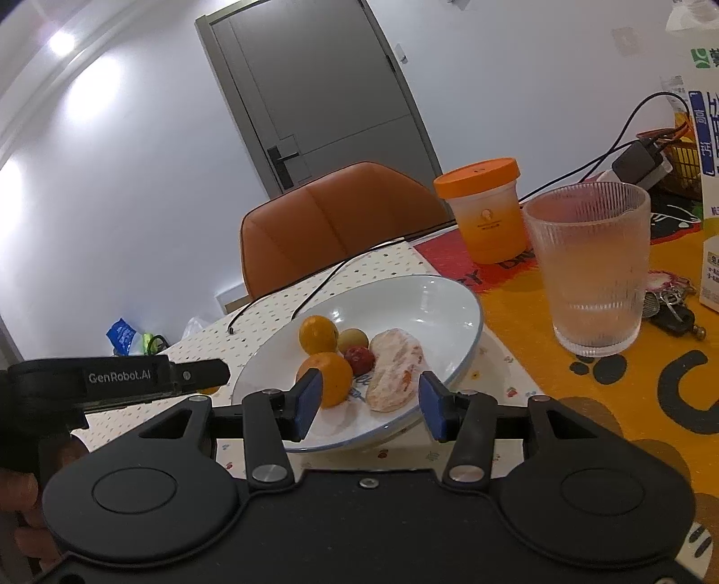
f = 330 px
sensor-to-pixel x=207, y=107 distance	1.41 meters
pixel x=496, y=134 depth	1.01 meters
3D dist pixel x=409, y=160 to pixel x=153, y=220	1.45 meters
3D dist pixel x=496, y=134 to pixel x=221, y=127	1.33 meters
